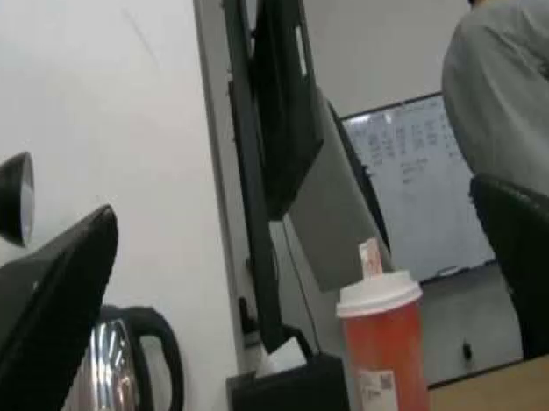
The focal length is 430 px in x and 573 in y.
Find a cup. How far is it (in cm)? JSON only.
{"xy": [380, 306], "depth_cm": 41.1}
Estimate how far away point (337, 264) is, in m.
2.064
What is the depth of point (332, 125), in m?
1.785
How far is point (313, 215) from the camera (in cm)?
202.9
